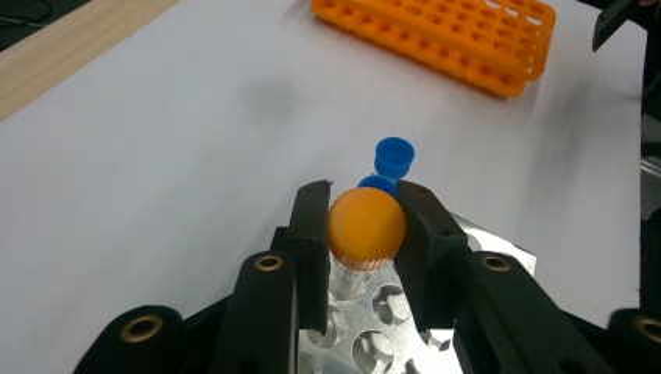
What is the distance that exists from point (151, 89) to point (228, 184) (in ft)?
0.400

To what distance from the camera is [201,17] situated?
1.164ft

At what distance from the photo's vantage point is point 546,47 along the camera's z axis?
1.064ft

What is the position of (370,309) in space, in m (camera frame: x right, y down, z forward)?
(0.019, 0.057, 0.157)

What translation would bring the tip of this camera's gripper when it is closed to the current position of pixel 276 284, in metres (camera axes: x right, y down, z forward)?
(-0.021, 0.012, -0.048)

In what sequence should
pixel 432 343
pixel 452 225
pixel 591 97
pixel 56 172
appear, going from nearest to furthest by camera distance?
1. pixel 452 225
2. pixel 432 343
3. pixel 56 172
4. pixel 591 97

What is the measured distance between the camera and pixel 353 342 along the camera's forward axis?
149mm

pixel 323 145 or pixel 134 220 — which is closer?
pixel 134 220

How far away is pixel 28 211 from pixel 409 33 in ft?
1.186

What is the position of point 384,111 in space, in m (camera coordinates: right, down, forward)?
(0.052, -0.071, 0.321)

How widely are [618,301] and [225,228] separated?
30.1cm

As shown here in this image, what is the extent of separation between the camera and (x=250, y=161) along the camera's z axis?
0.905ft

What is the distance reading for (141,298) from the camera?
216 millimetres

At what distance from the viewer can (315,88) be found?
12.78 inches

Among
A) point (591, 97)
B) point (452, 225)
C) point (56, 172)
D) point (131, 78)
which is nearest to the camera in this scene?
point (452, 225)

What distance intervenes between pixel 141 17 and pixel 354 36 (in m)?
0.238

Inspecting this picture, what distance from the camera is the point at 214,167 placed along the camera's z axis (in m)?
0.269

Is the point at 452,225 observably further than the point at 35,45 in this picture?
No

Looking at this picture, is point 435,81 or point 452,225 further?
point 435,81

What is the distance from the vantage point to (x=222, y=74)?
1.045 ft

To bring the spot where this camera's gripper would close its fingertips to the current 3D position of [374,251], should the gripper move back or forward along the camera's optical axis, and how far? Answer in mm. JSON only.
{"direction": "back", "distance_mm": 25}

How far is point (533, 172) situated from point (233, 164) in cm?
26.7

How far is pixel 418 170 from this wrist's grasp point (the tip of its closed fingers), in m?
0.193

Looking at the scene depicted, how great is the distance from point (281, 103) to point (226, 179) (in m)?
0.092

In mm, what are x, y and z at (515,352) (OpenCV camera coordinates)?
(28, 25, 50)

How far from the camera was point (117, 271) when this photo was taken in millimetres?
221

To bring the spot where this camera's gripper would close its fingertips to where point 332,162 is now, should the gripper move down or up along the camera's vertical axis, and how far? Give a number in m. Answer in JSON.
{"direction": "up", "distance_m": 0.027}
